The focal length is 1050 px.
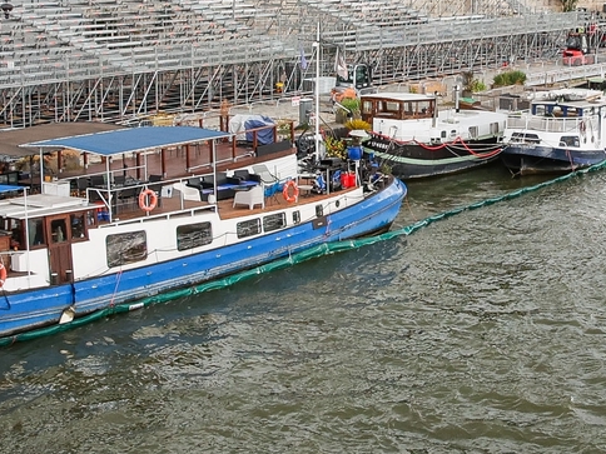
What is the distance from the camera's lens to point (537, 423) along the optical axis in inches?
970

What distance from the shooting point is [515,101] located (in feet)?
181

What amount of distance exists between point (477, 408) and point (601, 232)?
690 inches

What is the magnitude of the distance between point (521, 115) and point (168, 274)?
25025 mm

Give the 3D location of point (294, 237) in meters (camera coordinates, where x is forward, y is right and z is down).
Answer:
(37.77, -0.22, 0.33)

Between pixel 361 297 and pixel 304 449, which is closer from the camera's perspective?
pixel 304 449

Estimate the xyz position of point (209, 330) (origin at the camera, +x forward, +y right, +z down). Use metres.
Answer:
(31.67, -2.60, 2.98)

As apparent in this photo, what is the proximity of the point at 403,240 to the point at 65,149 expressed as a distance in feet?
41.3

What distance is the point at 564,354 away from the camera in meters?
28.6

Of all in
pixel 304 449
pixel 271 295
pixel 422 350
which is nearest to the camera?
pixel 304 449

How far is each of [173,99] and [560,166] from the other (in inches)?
798

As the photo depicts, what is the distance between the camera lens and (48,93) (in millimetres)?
49848

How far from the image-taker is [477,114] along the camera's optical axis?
5323cm

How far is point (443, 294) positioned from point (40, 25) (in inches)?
1025

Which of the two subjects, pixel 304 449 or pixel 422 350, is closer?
pixel 304 449

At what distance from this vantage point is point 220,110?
2004 inches

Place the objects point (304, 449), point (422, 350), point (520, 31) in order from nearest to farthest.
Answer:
point (304, 449), point (422, 350), point (520, 31)

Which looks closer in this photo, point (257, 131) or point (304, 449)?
point (304, 449)

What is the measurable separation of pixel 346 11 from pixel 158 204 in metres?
34.6

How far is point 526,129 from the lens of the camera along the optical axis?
52.0m

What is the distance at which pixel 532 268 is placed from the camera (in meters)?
36.4

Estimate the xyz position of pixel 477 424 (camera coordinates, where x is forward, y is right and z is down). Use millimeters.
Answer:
(24818, 4122, 4657)

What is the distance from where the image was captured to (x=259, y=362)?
95.6 ft
